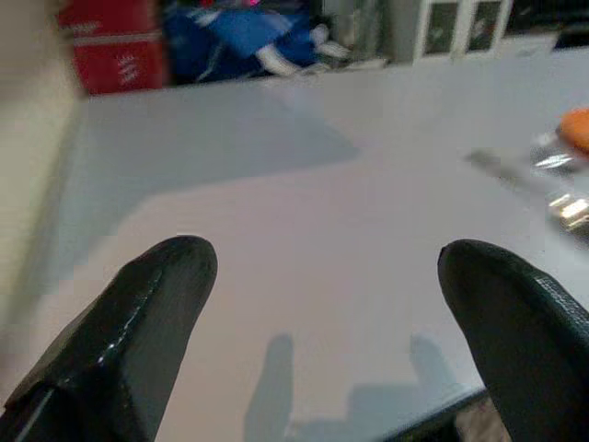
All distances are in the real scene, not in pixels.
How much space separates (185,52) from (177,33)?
0.040m

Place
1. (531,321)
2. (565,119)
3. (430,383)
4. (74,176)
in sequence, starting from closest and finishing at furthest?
(531,321) → (430,383) → (74,176) → (565,119)

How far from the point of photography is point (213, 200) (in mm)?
321

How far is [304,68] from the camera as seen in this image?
79.4 centimetres

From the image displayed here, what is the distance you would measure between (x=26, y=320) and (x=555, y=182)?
418 mm

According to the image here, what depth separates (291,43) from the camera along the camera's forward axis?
87.3cm

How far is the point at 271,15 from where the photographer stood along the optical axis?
84.0 centimetres

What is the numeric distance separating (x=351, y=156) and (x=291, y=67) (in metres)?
0.513

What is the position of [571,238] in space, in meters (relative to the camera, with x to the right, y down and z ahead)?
(0.198, 0.012, 0.269)

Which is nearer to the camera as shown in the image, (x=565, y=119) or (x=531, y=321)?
(x=531, y=321)

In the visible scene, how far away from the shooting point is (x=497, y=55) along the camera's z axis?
87.6 centimetres

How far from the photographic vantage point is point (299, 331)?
0.200m

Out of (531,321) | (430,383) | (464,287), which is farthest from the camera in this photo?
(430,383)

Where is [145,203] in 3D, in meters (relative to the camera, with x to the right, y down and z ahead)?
(-0.130, -0.016, 0.317)

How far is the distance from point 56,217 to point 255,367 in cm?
22.0

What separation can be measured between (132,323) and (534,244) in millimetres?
281

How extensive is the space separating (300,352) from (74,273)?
0.158 meters

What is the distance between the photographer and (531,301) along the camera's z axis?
70mm

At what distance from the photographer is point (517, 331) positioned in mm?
72

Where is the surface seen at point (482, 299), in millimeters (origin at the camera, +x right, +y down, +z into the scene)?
(42, 18, 85)

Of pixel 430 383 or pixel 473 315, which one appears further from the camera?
pixel 430 383

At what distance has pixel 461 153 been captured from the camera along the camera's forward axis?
398mm
